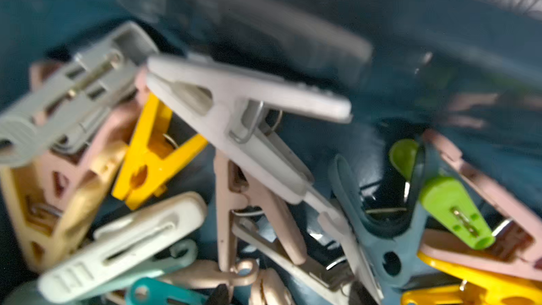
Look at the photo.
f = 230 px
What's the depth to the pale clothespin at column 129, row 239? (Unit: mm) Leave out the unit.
87
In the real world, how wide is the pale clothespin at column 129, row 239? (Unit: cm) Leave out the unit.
1.8
